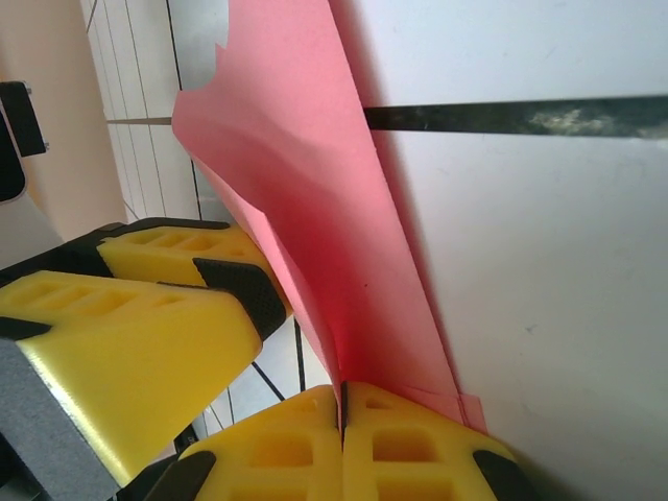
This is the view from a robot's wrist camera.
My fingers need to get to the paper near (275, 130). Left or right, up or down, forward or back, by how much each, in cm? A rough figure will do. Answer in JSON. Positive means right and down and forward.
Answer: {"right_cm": -2, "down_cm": -5, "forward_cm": 3}
